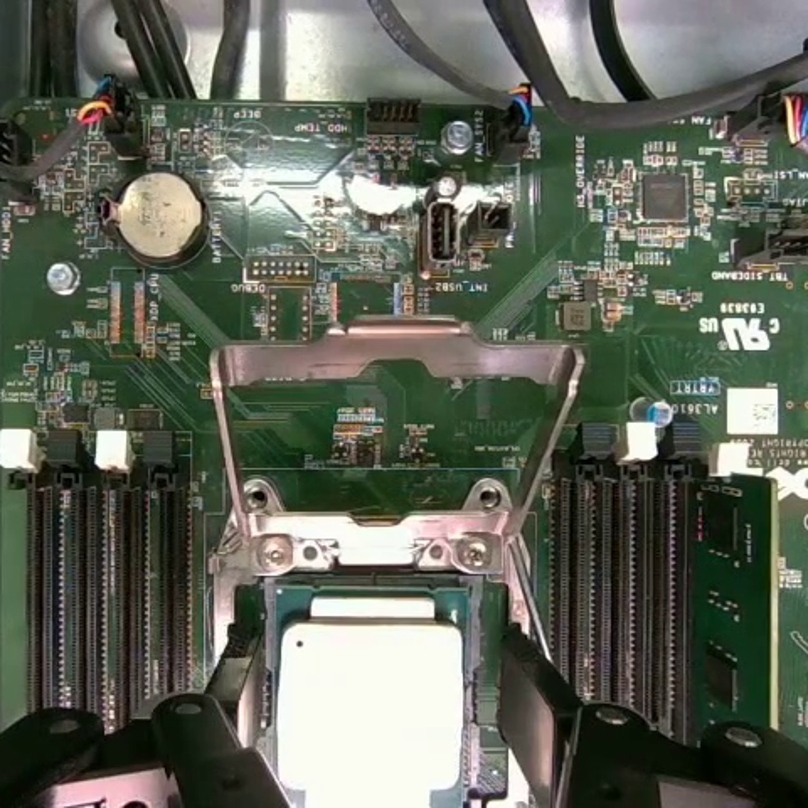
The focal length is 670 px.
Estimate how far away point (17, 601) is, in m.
0.156
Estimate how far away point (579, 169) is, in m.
0.163
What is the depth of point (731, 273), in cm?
16.4
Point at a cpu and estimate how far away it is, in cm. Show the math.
Pixel: (364, 726)
Endpoints: (278, 701), (463, 701)
Span in the image = 463 - 278 = 185 px
Physical span ~ 4.2 cm
Depth = focal length * physical span / span in the image = 670 * 4.2 / 185 = 15.2 cm
